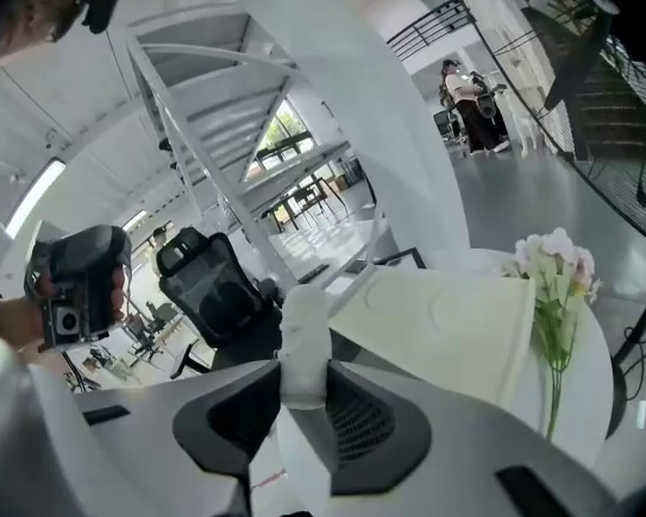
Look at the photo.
hey which is further back, pixel (215, 243) or pixel (295, 363)
Pixel (215, 243)
Does pixel (422, 163) lie beyond 20 centimetres of the camera?
Yes
Let me know the depth of pixel (230, 263). Answer in cm. Round it. Spell it out.
Ninety-seven centimetres
In this picture, how far from the camera is pixel (218, 266), in cm? Round it. Spell it out.
Ninety-four centimetres
